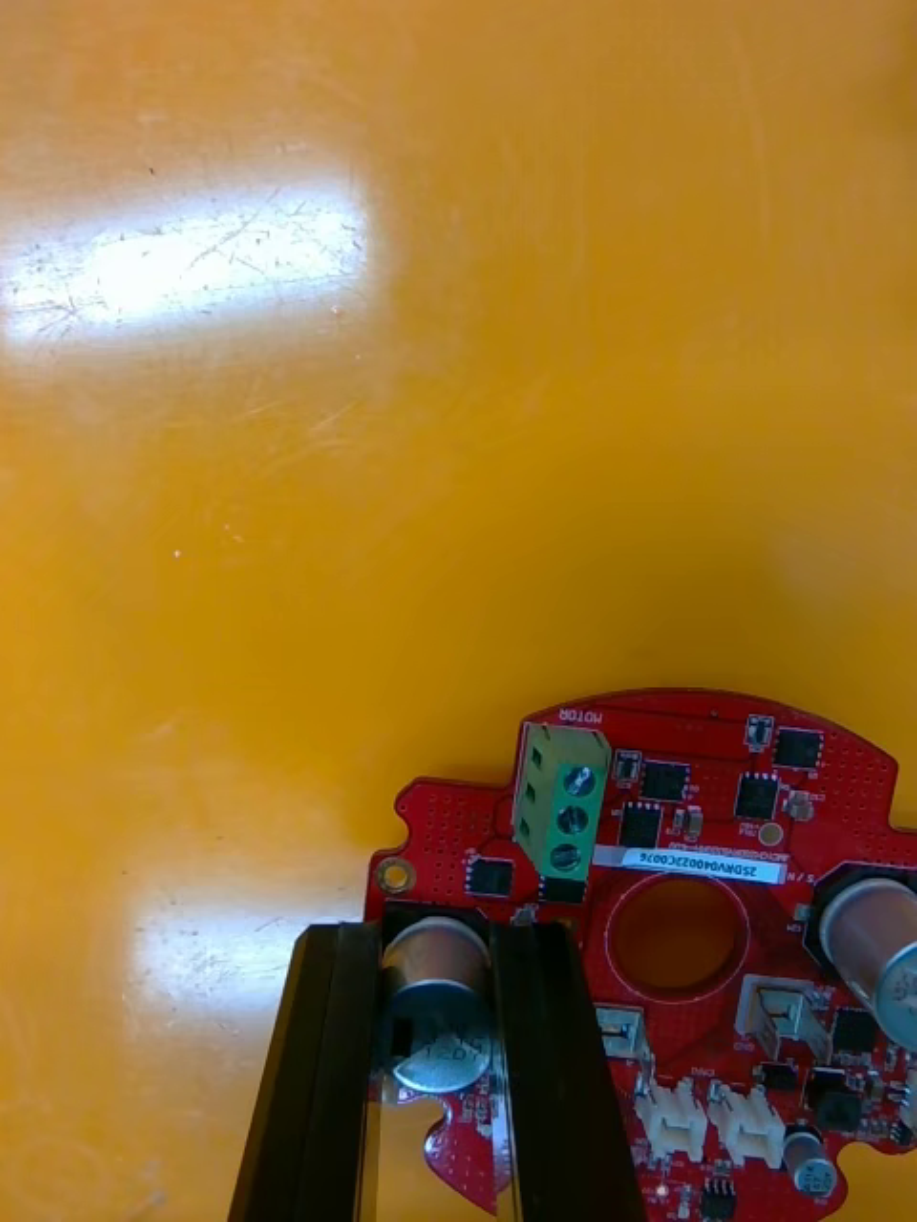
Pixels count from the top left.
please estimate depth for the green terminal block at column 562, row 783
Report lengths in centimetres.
10.2cm
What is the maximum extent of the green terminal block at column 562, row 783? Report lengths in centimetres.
2.1cm
